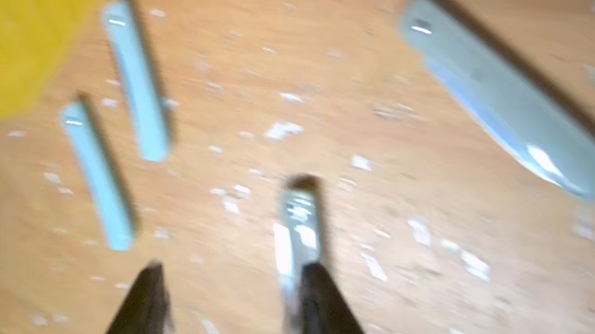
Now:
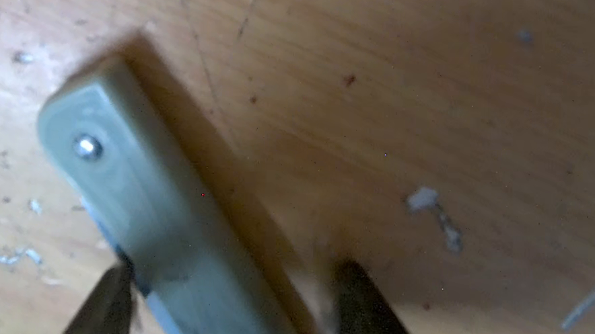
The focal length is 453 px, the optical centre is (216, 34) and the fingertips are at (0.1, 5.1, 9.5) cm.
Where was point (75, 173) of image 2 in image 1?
[417, 41]
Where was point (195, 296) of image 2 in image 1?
[493, 86]
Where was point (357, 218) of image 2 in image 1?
[573, 31]
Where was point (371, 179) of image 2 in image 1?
[569, 7]
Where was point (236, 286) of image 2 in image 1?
[515, 76]
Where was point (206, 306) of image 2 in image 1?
[501, 90]
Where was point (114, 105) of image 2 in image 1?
[427, 3]
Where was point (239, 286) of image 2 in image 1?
[519, 76]
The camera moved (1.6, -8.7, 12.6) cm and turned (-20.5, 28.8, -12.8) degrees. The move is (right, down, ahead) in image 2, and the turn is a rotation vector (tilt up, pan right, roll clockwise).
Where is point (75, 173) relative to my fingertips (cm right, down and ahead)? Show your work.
Match in image 1: (417, 41)
Lens distortion: small
Corrected for the turn = (417, 41) rotated by (20.5, -28.8, 12.8) degrees = (192, -104)
Shift in y = -104 - 173 = -277 px
Pixels from centre = -104 - 34 = -138 px
Depth = (focal length * move down - pixels from centre * move ahead) / shift = (453 * (-8.7) - (-138) * 12.6) / (-277) = (-3941.1 - (-1738.8)) / (-277) = -2202.3 / (-277) = 8.0 cm
Right of the camera = (x - centre x) * depth / focal length = (75 - 216) * 8.0 / 453 = -2.5 cm
Down from the camera = (y - centre y) * depth / focal length = (173 - 34) * 8.0 / 453 = 2.5 cm
Offset = (right, down, depth) - fingertips = (-2.5, 2.5, 8.0) - (0.1, 5.1, 9.5) = (-2.6, -2.6, -1.5) cm
If I closed now, would that point be between the fingertips? no
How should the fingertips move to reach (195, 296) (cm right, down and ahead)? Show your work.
Match in image 1: (493, 86)
Lens distortion: small
Corrected for the turn = (493, 86) rotated by (20.5, -28.8, 12.8) degrees = (239, -47)
Shift in y = -47 - 296 = -343 px
Pixels from centre = -47 - 34 = -81 px
Depth = (focal length * move down - pixels from centre * move ahead) / shift = (453 * (-8.7) - (-81) * 12.6) / (-343) = (-3941.1 - (-1020.6)) / (-343) = -2920.5 / (-343) = 8.5 cm
Right of the camera: about -0.4 cm
Down from the camera: about 4.6 cm
Offset = (right, down, depth) - fingertips = (-0.4, 4.6, 8.5) - (0.1, 5.1, 9.5) = (-0.5, -0.5, -1.0) cm
If I closed now, would that point be between the fingertips? yes
